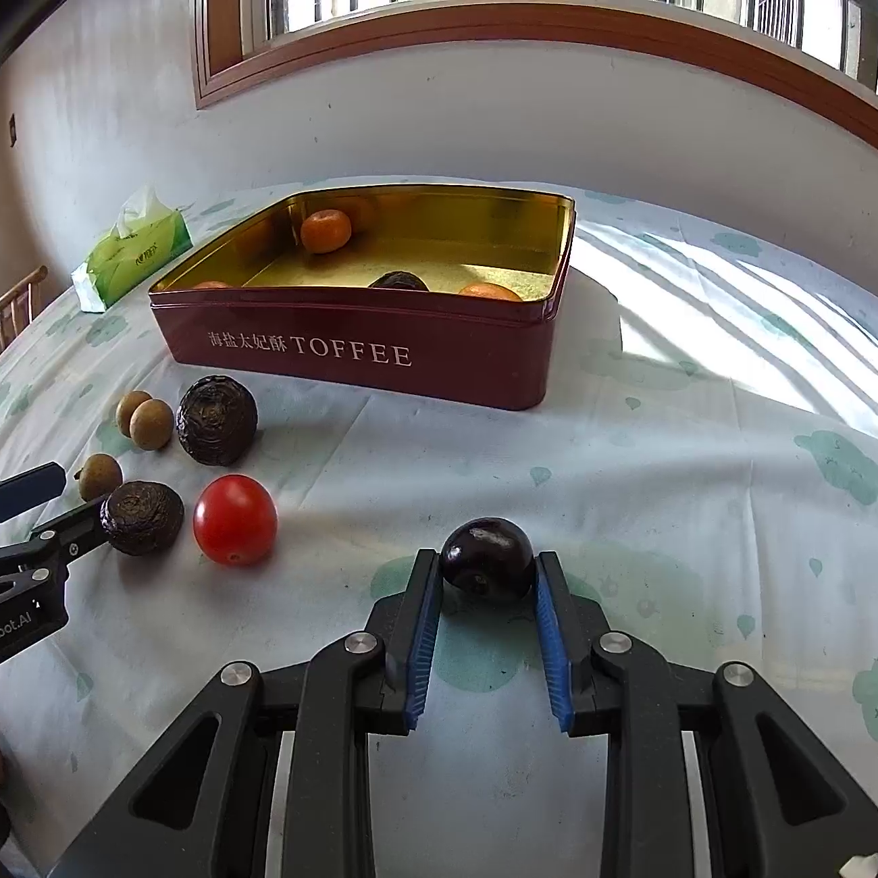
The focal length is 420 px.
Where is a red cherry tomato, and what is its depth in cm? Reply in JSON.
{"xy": [235, 519], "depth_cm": 11.2}
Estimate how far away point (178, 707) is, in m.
0.089
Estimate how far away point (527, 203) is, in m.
0.257
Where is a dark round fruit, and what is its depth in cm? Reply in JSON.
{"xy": [486, 559], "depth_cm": 11.0}
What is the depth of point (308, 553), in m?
0.131
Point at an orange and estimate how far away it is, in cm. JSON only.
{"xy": [325, 229], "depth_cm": 27.1}
